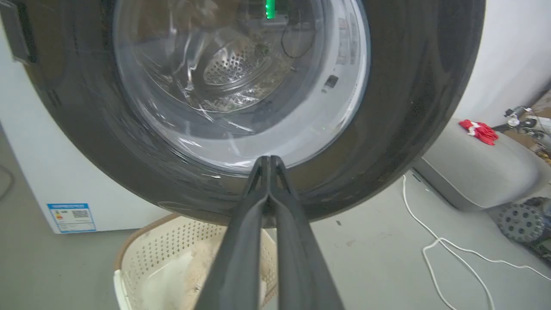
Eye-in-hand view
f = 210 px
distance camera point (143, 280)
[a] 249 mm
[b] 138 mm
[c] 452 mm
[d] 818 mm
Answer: c
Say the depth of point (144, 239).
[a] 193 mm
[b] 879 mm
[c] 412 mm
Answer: c
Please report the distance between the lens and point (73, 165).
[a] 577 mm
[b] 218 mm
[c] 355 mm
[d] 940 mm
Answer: c
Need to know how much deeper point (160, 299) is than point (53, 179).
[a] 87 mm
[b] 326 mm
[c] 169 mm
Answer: a
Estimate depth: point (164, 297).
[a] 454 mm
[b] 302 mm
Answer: a
